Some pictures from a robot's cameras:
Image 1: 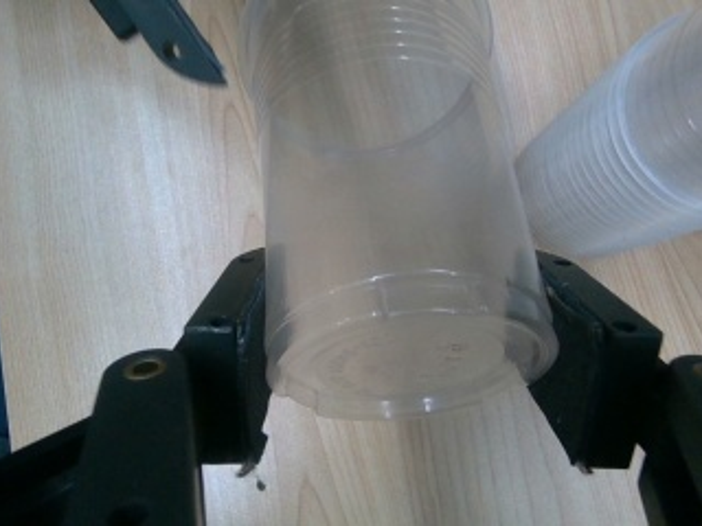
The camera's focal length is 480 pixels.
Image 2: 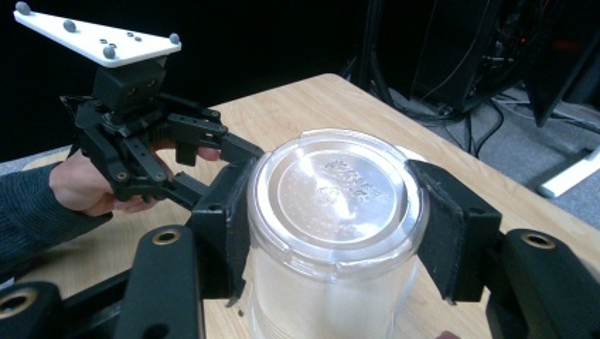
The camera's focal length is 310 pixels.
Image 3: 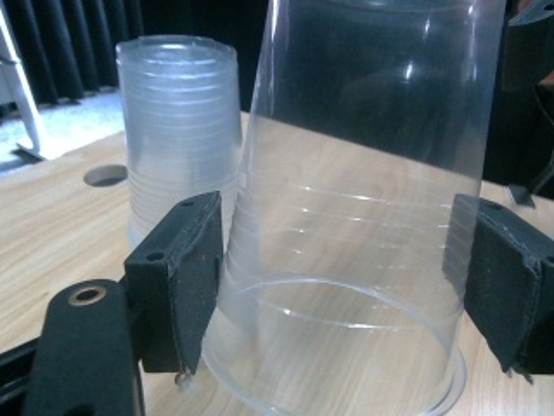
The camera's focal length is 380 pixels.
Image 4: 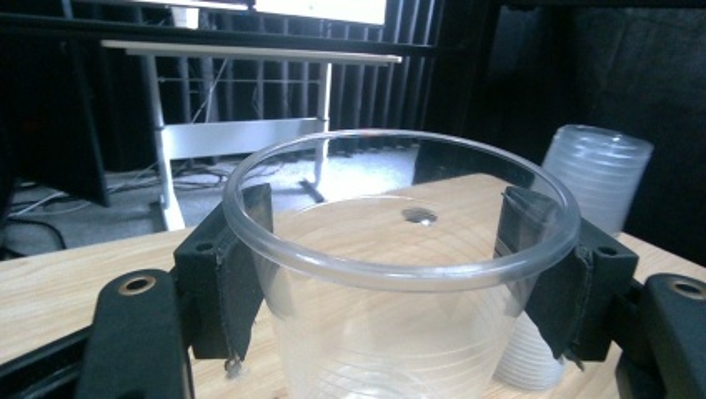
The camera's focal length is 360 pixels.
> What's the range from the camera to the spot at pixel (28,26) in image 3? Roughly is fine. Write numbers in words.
one thousand eight hundred fifty-eight millimetres
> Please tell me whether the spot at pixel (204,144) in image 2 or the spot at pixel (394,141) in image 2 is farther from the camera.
the spot at pixel (394,141) in image 2
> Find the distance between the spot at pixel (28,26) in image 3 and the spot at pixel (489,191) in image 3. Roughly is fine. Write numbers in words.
two thousand one hundred eighty-six millimetres
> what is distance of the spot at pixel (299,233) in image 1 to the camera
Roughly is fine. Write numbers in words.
eighty-one millimetres
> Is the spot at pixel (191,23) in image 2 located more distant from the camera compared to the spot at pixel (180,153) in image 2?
yes
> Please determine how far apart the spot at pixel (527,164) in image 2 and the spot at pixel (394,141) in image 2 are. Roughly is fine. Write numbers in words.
one thousand two hundred fifteen millimetres
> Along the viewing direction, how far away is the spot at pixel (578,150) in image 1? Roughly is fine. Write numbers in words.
one hundred eighty millimetres
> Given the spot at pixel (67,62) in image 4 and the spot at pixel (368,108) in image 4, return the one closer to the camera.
the spot at pixel (67,62) in image 4
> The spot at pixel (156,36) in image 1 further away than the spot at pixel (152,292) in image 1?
no
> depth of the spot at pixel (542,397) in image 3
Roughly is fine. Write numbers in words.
two hundred twenty-nine millimetres
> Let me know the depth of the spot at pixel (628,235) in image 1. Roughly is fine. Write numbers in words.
one hundred eighty-five millimetres
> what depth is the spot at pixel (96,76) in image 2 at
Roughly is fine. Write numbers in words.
one hundred ninety-nine millimetres
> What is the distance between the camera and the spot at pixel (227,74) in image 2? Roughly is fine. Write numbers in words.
one thousand two hundred seventy-five millimetres
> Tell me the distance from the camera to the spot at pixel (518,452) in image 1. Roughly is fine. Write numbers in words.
two hundred twenty-six millimetres
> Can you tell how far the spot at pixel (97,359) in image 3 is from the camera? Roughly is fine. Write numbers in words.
fifty-seven millimetres
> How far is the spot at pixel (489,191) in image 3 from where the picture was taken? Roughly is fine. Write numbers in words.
four hundred forty-three millimetres
